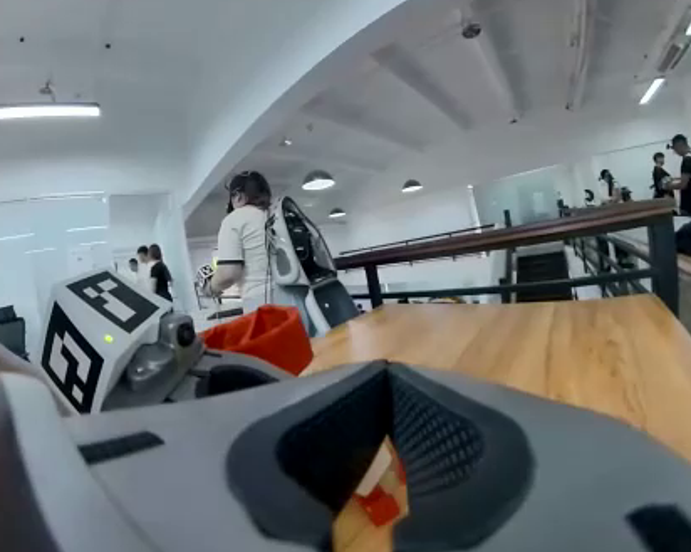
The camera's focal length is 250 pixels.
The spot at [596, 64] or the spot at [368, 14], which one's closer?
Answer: the spot at [368, 14]
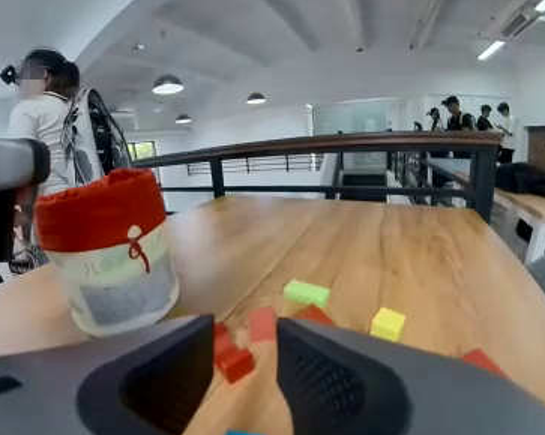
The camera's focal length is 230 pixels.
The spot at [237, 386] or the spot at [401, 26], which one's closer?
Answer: the spot at [237, 386]
